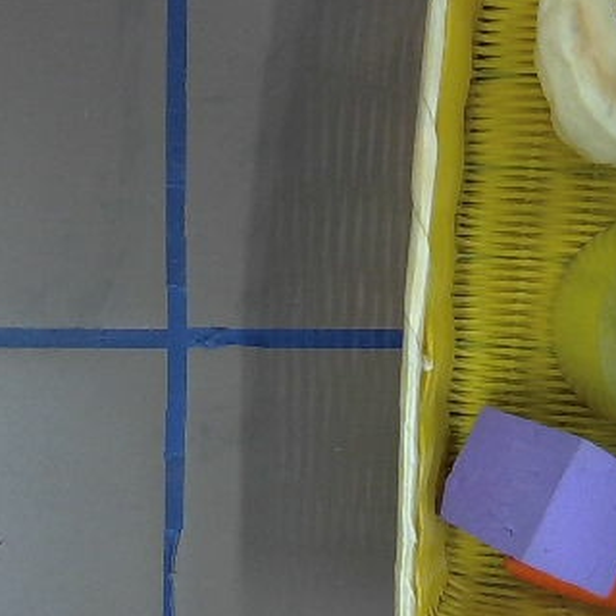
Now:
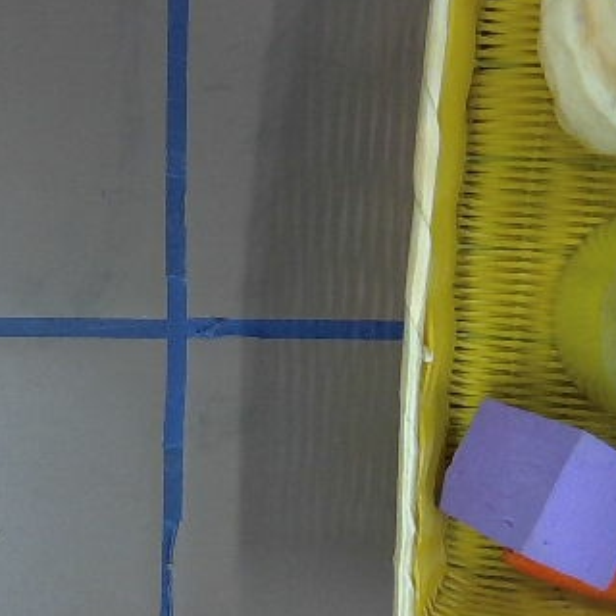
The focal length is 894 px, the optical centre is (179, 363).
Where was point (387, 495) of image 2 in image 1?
[388, 503]
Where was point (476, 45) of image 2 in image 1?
[473, 55]
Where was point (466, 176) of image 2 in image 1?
[464, 185]
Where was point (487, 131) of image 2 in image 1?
[485, 141]
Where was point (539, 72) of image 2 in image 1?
[536, 82]
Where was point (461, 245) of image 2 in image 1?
[459, 254]
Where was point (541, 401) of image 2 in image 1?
[541, 409]
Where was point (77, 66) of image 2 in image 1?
[77, 78]
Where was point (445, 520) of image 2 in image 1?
[446, 528]
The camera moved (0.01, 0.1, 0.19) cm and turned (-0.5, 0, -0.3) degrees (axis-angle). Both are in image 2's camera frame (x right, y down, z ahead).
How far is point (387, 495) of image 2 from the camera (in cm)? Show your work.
In image 1: (388, 503)
Lens distortion: small
Corrected for the turn = (388, 503) rotated by (0.5, 0, 0.3) degrees = (387, 496)
Disparity in y = 496 − 495 = 1 px, too small to triangulate
Depth ≈ 46.8 cm
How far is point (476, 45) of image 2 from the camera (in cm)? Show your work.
In image 1: (473, 55)
Lens distortion: small
Corrected for the turn = (473, 55) rotated by (0.5, 0, 0.3) degrees = (476, 48)
Disparity in y = 48 − 45 = 3 px, too small to triangulate
Depth ≈ 43.1 cm
